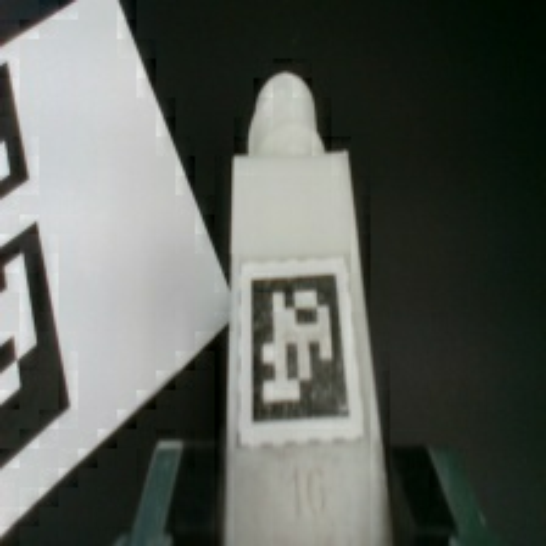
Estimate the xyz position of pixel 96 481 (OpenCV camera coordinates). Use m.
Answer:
(-0.049, 0.033, 0.105)

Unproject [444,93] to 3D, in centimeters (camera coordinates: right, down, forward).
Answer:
(6.6, -3.9, 15.3)

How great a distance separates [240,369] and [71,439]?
66 millimetres

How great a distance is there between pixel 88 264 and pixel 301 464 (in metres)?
0.096

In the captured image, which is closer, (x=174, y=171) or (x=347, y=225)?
(x=347, y=225)

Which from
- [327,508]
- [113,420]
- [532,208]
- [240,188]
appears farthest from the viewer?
[532,208]

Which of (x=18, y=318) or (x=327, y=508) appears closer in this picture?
(x=327, y=508)

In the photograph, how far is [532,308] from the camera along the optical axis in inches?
4.66

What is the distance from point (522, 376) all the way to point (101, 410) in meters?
0.122

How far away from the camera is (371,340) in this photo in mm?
117

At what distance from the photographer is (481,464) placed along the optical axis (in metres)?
0.103

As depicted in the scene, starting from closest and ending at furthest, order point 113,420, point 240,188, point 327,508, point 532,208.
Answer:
point 327,508
point 240,188
point 113,420
point 532,208

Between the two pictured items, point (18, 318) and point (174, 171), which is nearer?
point (18, 318)

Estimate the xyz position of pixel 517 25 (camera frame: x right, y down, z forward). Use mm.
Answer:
(104, -59, 166)

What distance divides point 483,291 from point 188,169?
103 millimetres

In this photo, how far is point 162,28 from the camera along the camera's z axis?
0.575 feet

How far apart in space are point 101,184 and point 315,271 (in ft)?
0.328

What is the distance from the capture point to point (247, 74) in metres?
0.162

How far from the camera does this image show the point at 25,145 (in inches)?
5.94

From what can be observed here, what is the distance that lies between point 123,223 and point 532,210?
0.463 feet

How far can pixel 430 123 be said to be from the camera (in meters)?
0.148

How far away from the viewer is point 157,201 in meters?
0.139

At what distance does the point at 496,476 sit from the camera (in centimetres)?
10.2
